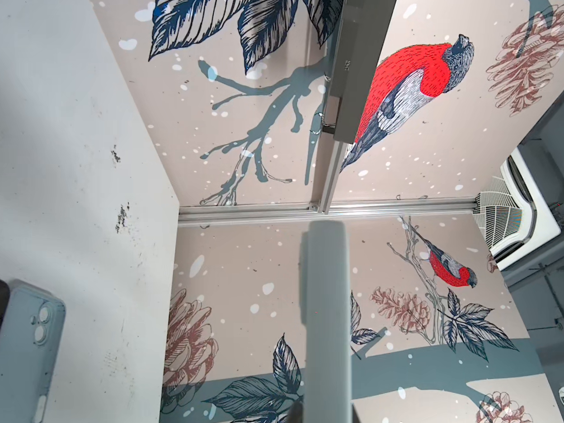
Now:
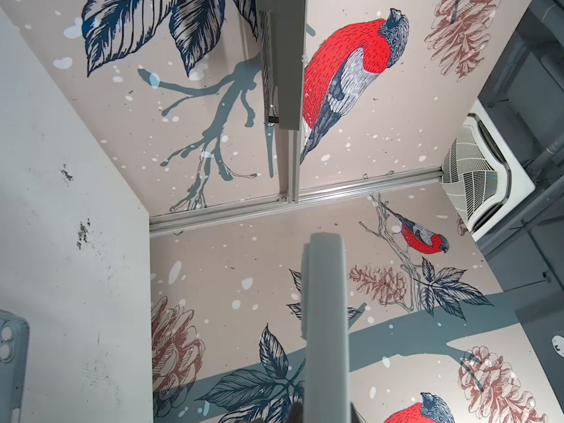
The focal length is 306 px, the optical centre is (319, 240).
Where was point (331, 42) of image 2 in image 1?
[392, 60]
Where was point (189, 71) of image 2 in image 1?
[247, 69]
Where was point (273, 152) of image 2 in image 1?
[312, 160]
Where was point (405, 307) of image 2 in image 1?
[426, 339]
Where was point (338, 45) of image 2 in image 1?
[399, 64]
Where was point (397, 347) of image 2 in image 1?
[414, 379]
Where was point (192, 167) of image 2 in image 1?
[230, 164]
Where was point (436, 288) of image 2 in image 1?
[460, 323]
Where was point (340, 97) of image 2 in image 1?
[391, 115]
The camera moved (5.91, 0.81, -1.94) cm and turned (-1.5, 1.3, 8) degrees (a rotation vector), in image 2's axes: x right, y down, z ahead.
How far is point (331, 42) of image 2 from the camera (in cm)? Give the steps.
In image 1: (392, 60)
Lens distortion: small, but non-square pixels can throw off triangulation
Depth by eye ≈ 60.8 cm
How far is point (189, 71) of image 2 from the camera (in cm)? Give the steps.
In image 1: (247, 69)
Lens distortion: small, but non-square pixels can throw off triangulation
Depth by eye ≈ 58.0 cm
